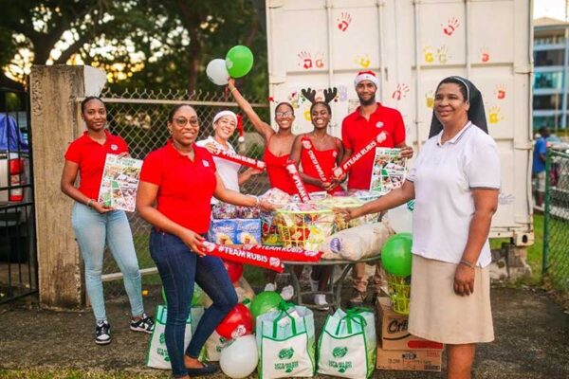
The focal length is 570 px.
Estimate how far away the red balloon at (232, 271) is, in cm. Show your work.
Edge pixels: (224, 260), (234, 284)
True span ≈ 19.6 cm
Span in pixels = sqrt((234 - 224)^2 + (284 - 260)^2) = 26 px
Distance from the camera = focal length * true span / span in pixels = 570 * 19.6 / 26 = 429.7 cm
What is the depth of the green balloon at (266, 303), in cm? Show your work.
Edge pixels: (249, 308), (280, 294)
True span ≈ 24.8 cm
Span in pixels = sqrt((280 - 249)^2 + (308 - 294)^2) = 34 px
Distance from the camera = focal length * true span / span in pixels = 570 * 24.8 / 34 = 415.8 cm
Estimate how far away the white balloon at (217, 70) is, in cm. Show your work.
Edge pixels: (218, 58), (218, 85)
True span ≈ 26.6 cm
Span in pixels = 85 - 58 = 27 px
Distance from the camera = focal length * true span / span in pixels = 570 * 26.6 / 27 = 561.6 cm
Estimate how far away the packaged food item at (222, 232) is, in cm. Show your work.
Edge pixels: (208, 232), (235, 232)
True span ≈ 19.3 cm
Span in pixels = 235 - 208 = 27 px
Distance from the camera = focal length * true span / span in pixels = 570 * 19.3 / 27 = 407.4 cm
